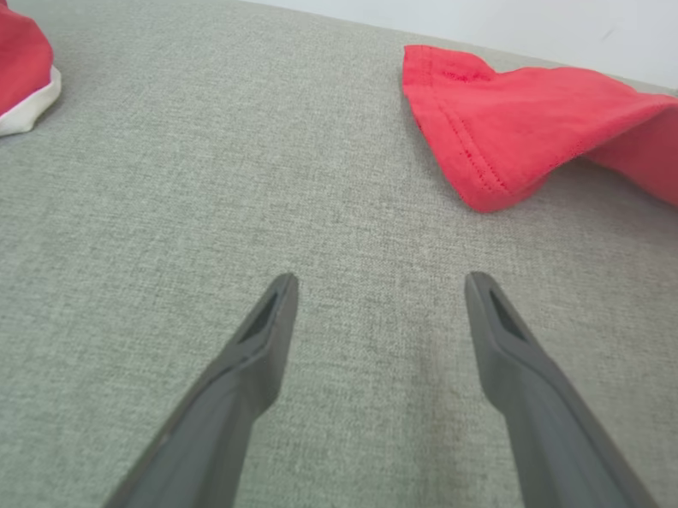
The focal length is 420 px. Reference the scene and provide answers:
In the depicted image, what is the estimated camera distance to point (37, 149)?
187 mm

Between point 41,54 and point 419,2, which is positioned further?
point 419,2

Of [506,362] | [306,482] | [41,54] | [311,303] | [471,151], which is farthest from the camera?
[41,54]

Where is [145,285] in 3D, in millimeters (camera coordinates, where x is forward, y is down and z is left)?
(145, 11, 65)

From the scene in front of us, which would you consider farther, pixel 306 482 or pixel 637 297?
pixel 637 297

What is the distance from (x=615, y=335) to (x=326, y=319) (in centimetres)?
10.5

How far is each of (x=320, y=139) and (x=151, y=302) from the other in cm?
10.8

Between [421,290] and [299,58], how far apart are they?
0.189 m

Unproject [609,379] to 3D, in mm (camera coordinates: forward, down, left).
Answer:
(130, 43, -92)

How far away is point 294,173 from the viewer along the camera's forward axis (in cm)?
18.5

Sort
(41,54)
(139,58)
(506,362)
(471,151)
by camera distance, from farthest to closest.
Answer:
(139,58)
(41,54)
(471,151)
(506,362)

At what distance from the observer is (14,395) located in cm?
12.1

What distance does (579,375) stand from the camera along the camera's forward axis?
0.130m

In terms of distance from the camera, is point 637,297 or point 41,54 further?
point 41,54

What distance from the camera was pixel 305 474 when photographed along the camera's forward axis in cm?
11.1

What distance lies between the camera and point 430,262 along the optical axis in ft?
0.515

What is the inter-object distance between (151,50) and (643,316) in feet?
0.958

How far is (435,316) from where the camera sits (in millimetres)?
142

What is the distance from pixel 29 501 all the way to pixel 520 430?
0.396 feet

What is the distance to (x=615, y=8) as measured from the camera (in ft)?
1.555

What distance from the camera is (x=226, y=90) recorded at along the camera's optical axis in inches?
9.02

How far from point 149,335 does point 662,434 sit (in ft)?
0.549

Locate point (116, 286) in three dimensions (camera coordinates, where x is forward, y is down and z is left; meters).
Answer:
(0.144, 0.011, 0.074)
